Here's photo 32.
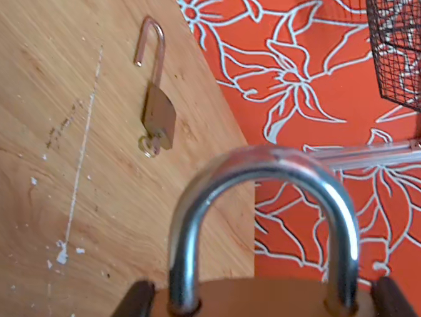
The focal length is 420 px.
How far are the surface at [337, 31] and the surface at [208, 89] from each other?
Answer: 23 centimetres.
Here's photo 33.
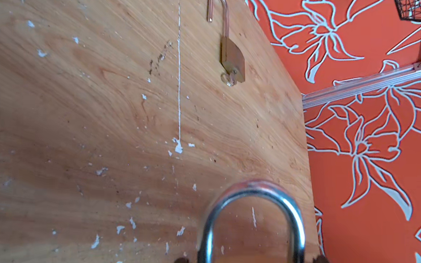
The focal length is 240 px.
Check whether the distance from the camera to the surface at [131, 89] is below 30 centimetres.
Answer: Yep.
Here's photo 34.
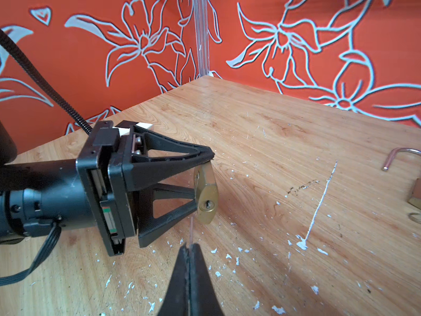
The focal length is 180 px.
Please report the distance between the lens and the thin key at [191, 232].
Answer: 25 centimetres.
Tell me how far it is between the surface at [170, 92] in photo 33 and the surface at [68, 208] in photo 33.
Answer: 14 centimetres.
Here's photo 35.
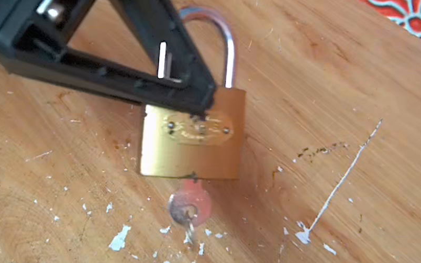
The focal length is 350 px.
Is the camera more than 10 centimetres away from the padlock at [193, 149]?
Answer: Yep.
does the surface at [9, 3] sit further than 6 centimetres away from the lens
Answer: Yep.
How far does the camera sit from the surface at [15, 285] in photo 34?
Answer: 20 centimetres.
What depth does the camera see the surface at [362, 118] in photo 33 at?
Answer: 73 centimetres.
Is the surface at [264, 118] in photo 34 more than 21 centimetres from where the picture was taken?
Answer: Yep.
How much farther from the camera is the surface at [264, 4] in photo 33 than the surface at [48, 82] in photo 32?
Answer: 21 centimetres.
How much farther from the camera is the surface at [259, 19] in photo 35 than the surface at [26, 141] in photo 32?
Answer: 15 centimetres.
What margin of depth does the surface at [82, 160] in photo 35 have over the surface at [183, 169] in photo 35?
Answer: 13 centimetres.
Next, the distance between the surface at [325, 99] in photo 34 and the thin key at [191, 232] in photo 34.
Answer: 49 centimetres.
